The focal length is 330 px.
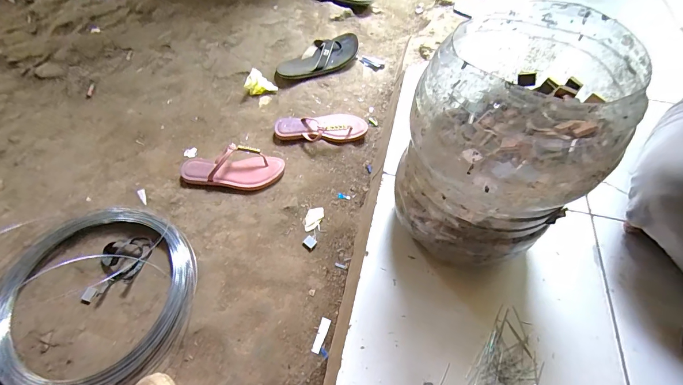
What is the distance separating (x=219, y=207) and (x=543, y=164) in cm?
60.1

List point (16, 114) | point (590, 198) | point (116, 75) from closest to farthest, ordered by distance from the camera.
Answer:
point (590, 198) < point (16, 114) < point (116, 75)

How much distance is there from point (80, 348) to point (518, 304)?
0.74m

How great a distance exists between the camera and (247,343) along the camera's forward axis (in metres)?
0.57

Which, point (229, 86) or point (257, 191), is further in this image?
point (229, 86)

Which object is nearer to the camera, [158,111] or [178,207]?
[178,207]

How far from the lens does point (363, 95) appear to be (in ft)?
3.03

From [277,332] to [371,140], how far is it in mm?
489

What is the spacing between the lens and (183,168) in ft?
2.47

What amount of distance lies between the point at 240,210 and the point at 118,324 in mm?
294

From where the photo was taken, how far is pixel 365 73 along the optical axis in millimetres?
972

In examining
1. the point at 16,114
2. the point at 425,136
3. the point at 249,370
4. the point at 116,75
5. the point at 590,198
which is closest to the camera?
the point at 425,136

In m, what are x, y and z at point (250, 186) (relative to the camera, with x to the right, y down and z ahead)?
(-0.205, -0.014, 0.749)

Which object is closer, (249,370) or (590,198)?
(249,370)

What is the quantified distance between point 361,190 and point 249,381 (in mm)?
436

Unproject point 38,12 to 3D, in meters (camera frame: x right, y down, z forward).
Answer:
(-0.949, -0.563, 1.045)

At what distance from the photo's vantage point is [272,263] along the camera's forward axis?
26.10 inches

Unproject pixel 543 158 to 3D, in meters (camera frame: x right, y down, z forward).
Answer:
(0.251, -0.043, 0.414)

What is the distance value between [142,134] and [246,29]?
0.46 metres

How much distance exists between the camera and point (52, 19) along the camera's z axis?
1049mm

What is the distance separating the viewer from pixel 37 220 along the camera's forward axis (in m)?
0.67

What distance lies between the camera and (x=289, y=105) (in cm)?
88.4

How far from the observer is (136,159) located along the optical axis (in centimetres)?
77.6
